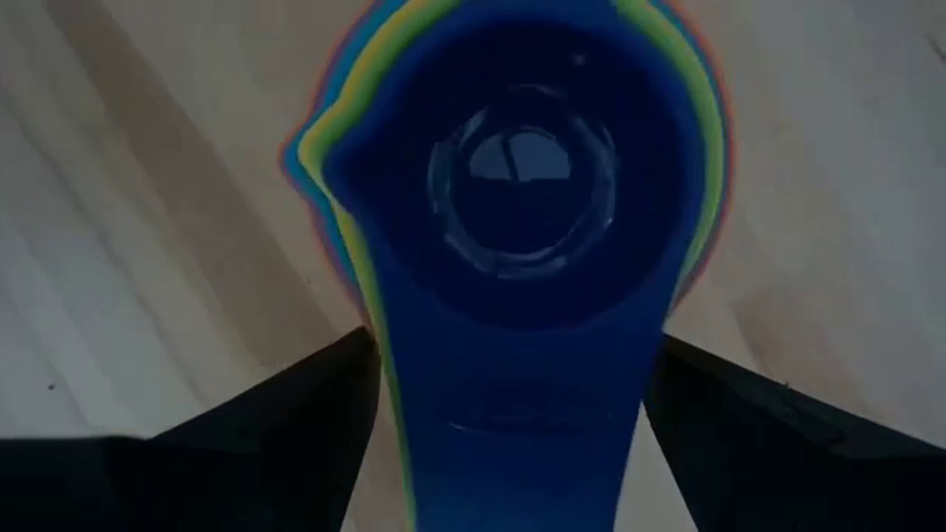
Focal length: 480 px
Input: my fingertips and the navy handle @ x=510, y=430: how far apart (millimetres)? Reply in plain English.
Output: The Euclidean distance from the gripper fingertips to the navy handle @ x=510, y=430 is 19 mm.
